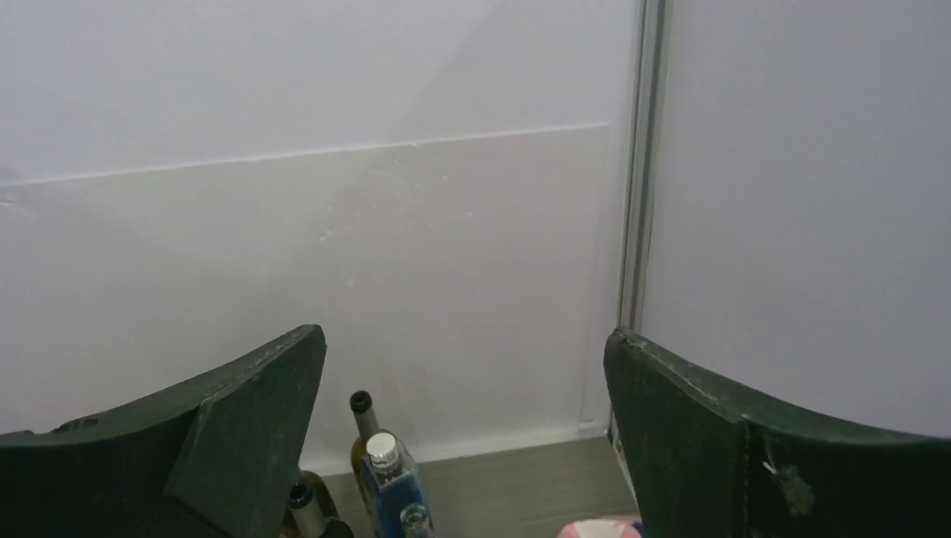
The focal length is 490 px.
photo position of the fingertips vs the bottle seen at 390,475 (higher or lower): higher
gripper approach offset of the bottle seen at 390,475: 0.09 m
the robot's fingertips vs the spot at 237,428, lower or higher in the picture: higher
